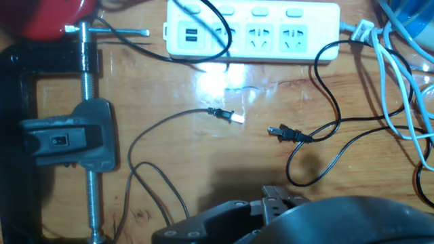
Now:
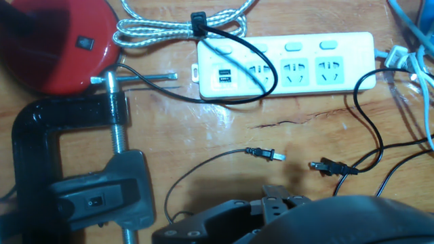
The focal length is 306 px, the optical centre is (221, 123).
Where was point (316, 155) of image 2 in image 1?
[275, 121]
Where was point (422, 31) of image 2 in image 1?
[391, 8]
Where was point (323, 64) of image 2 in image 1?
[287, 31]
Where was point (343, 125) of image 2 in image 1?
[305, 95]
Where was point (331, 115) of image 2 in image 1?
[294, 84]
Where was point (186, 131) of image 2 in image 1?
[154, 87]
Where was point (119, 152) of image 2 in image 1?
[87, 99]
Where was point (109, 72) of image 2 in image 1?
[83, 23]
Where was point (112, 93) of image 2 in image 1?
[84, 42]
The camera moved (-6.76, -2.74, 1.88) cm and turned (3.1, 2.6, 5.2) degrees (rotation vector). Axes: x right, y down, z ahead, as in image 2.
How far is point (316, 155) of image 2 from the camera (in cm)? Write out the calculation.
Match in image 1: (275, 121)
Lens distortion: small
With the camera's turn undone = (275, 121) rotated by (-3.1, -2.6, -5.2) degrees = (261, 133)
Shift in x = 261 − 316 = -55 px
Pixels from centre = 261 − 221 = 40 px
Depth = (focal length × move right − pixels from centre × move ahead) ÷ shift = (306 × (-6.76) − 40 × 1.88) ÷ (-55) = (-2068.56 − 75.2) ÷ (-55) = -2143.76 ÷ (-55) = 39.0 cm
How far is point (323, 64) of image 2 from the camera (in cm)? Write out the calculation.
Match in image 1: (287, 31)
Lens distortion: small
With the camera's turn undone = (287, 31) rotated by (-3.1, -2.6, -5.2) degrees = (264, 45)
Shift in x = 264 − 323 = -59 px
Pixels from centre = 264 − 221 = 43 px
Depth = (focal length × move right − pixels from centre × move ahead) ÷ shift = (306 × (-6.76) − 43 × 1.88) ÷ (-59) = (-2068.56 − 80.84) ÷ (-59) = -2149.4 ÷ (-59) = 36.4 cm
